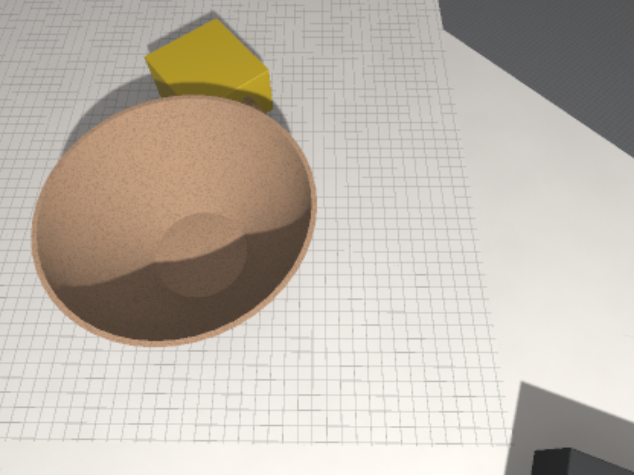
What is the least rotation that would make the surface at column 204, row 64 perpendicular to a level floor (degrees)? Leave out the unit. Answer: 90
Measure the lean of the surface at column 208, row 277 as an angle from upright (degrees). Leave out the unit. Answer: 90
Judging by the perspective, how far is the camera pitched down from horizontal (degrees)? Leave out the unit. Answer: 65
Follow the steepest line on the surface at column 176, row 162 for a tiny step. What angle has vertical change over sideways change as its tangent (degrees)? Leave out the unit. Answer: 55
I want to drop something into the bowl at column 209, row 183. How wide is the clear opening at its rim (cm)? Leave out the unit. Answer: 16.1
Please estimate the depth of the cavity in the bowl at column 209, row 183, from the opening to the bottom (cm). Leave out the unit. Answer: 7.3
